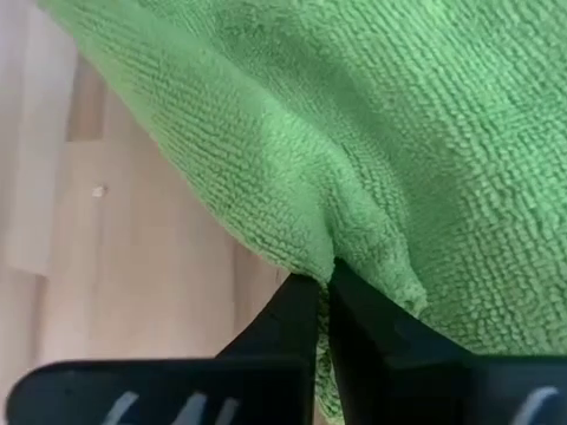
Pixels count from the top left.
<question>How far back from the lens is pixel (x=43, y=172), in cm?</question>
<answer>It's roughly 17.8 centimeters from the lens.</answer>
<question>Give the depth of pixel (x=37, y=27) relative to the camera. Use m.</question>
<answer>0.185 meters.</answer>
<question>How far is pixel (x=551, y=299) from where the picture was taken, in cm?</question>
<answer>The camera is 9.2 centimeters from pixel (x=551, y=299).</answer>
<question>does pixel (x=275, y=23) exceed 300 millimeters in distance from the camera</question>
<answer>No</answer>
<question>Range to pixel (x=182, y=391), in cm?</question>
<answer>The depth is 3.5 centimeters.</answer>
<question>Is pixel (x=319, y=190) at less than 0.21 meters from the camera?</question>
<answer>Yes</answer>
